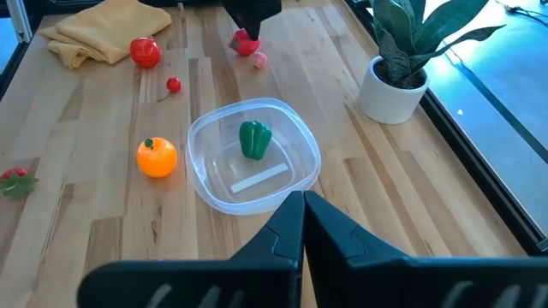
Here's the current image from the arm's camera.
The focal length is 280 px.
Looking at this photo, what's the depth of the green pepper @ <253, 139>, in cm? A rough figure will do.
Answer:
40 cm
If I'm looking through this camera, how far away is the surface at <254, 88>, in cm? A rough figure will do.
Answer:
51 cm
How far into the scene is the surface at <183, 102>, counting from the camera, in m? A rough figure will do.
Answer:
0.49 m
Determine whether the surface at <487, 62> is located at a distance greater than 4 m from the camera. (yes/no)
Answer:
No
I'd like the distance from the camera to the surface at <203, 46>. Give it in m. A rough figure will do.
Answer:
0.58 m
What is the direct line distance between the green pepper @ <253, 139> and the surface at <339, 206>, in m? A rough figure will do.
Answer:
0.15 m
